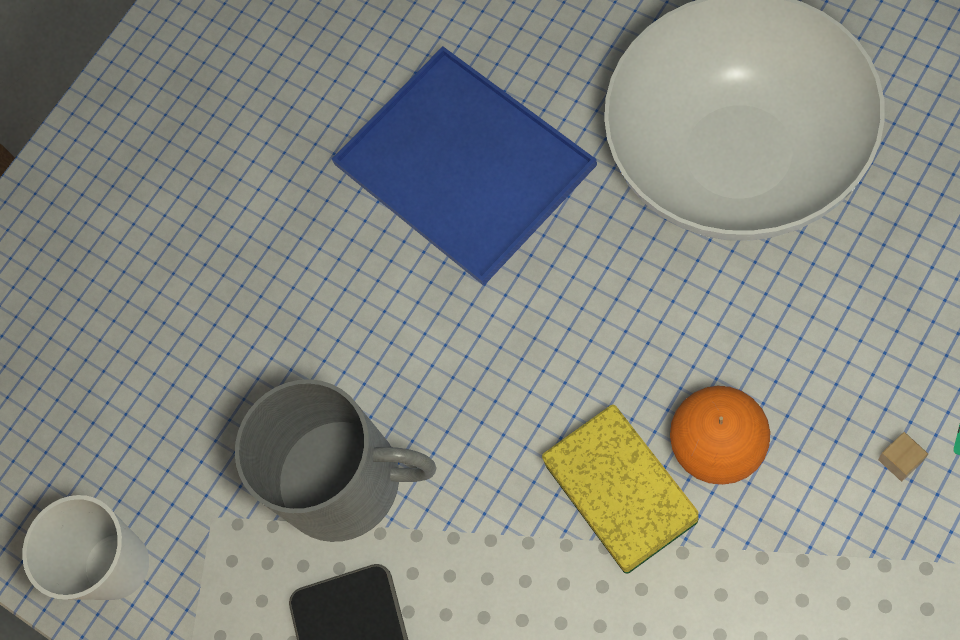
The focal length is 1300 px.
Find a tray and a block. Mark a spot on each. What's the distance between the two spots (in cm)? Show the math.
Tray: pixel (464, 164), depth ~ 102.5 cm
Block: pixel (903, 456), depth ~ 87.6 cm
Offset across the image ~ 36.8 cm
Depth offset = 102.5 - 87.6 = 14.9 cm
Straight-line distance = sqrt(offset across the image**2 + depth offset**2) = sqrt(36.8**2 + 14.9**2) = 39.7 cm
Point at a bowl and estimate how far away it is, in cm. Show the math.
Position in the image: (744, 116)
Edges: (605, 120), (884, 120)
Apparent span = 884 - 605 = 279 px
Real span ~ 19.8 cm
Distance = focal length * real span / apparent span = 1300 * 19.8 / 279 = 92.3 cm
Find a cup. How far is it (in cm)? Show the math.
Position in the image: (83, 552)
Edges: (23, 547), (145, 547)
Apparent span = 145 - 23 = 122 px
Real span ~ 8.3 cm
Distance = focal length * real span / apparent span = 1300 * 8.3 / 122 = 88.4 cm
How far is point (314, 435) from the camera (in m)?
0.962
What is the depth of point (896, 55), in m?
1.005
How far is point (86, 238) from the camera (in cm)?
105.6
